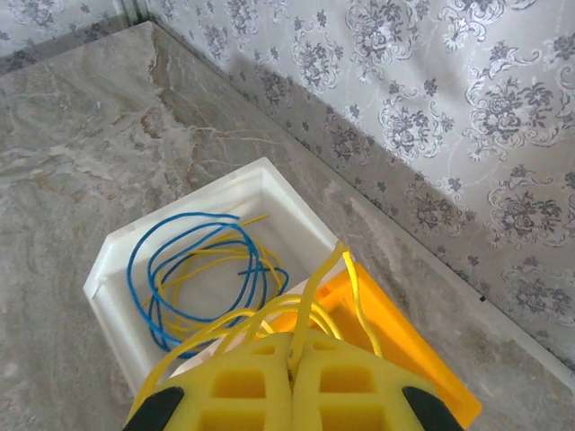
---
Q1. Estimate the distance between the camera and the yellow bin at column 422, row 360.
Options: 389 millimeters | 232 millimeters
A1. 232 millimeters

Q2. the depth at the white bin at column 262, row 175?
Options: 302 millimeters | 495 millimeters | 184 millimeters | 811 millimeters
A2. 302 millimeters

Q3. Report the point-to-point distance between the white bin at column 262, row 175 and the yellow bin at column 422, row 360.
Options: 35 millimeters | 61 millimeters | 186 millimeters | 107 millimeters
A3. 186 millimeters

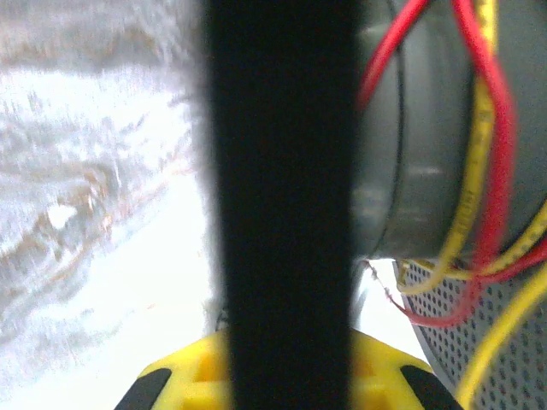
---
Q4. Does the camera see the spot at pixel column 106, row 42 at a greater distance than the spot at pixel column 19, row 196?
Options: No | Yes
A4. Yes

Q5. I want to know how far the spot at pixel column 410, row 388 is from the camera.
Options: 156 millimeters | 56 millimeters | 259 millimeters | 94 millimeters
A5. 56 millimeters

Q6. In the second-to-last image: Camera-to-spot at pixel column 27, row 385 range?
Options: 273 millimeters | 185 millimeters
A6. 273 millimeters

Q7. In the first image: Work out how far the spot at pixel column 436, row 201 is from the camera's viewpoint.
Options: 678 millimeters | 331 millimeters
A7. 331 millimeters

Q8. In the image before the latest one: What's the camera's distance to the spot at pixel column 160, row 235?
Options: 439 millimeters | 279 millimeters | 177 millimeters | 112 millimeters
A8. 279 millimeters

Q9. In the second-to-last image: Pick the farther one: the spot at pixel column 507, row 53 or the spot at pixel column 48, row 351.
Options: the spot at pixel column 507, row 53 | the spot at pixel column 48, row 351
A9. the spot at pixel column 48, row 351

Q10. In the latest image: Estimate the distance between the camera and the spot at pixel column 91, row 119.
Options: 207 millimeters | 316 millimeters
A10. 316 millimeters

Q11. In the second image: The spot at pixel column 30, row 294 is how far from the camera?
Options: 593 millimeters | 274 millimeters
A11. 274 millimeters

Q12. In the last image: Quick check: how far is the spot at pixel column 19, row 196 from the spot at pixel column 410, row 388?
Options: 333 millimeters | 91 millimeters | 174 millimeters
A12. 333 millimeters

